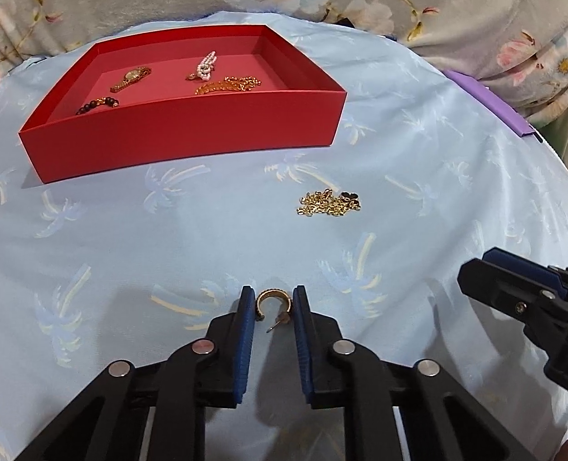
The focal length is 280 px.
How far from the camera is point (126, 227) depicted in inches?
5.64

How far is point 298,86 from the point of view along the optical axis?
254 millimetres

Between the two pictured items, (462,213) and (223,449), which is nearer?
(223,449)

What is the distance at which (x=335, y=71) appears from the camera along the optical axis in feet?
1.076

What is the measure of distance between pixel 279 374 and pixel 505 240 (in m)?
0.209

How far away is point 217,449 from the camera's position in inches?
3.31

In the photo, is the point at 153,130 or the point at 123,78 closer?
the point at 153,130

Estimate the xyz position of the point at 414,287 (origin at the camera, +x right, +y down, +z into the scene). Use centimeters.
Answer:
(7.5, 3.3, 14.5)

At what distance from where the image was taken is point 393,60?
388 mm

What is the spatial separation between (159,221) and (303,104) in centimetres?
12.3

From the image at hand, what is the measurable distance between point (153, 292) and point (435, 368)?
122 mm

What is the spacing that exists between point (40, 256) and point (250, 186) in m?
0.144

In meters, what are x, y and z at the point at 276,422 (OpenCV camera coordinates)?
(-0.002, 0.079, 0.095)

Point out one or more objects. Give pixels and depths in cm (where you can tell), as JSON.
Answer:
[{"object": "red tray", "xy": [181, 140], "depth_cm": 17.3}, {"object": "chain", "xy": [328, 202]}, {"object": "earring", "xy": [268, 305], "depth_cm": 12.9}]

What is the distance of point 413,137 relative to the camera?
25.5cm

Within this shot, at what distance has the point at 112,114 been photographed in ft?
0.452

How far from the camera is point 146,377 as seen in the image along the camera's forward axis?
0.223ft

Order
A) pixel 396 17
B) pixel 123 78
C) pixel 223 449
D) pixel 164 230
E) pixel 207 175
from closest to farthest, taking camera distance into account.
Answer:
pixel 223 449
pixel 164 230
pixel 207 175
pixel 123 78
pixel 396 17
